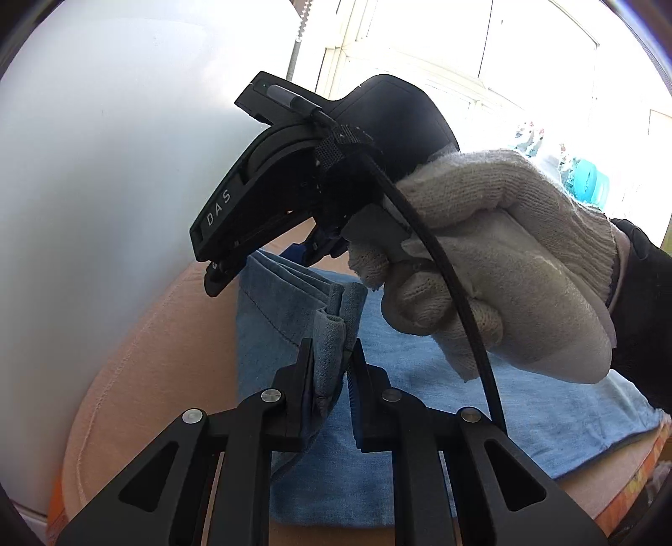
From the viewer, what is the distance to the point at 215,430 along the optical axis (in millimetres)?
63

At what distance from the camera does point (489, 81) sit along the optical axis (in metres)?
0.85

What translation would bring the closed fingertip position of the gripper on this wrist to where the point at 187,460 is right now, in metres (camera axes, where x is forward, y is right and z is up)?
(-0.083, -0.037, -0.012)

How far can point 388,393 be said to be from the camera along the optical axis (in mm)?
78

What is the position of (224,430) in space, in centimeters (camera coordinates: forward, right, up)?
(6.3, -3.2, -4.5)

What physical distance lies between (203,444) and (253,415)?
0.061ft

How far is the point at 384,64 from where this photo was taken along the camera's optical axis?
3.166 feet

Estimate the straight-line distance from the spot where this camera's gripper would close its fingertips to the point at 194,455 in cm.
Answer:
8.9

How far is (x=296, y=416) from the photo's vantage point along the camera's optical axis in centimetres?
7.2

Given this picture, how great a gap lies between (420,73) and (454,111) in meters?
0.27

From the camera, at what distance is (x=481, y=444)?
5.1 centimetres

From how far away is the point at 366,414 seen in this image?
0.237 feet

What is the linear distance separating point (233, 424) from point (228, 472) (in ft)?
0.06

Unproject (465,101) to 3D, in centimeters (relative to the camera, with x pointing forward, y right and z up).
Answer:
(97.8, 69.2, 91.5)

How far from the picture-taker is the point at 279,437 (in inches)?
2.53

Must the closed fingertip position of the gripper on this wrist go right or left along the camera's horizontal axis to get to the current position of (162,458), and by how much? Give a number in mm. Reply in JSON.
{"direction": "left", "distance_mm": 47}

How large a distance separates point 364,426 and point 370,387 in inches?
0.72

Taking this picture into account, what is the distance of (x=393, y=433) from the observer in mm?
64

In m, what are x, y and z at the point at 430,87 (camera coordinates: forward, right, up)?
(0.993, 0.509, 0.975)

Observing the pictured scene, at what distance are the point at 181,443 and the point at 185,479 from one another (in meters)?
0.01
